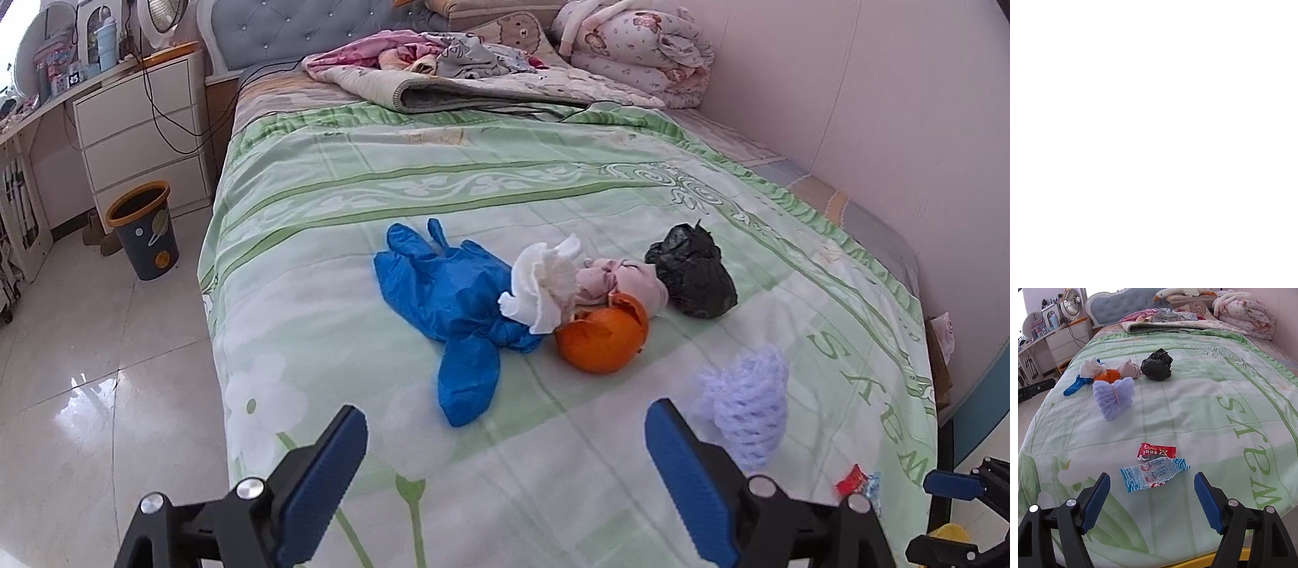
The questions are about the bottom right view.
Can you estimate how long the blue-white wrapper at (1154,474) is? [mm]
Roughly 80 mm.

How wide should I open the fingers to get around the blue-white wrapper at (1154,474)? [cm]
About 3.3 cm, judging by the image.

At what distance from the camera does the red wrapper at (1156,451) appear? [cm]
Roughly 17.7 cm.

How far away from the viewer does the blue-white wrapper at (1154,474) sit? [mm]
I'd estimate 173 mm.

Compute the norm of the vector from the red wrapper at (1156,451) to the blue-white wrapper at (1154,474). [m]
roughly 0.029 m

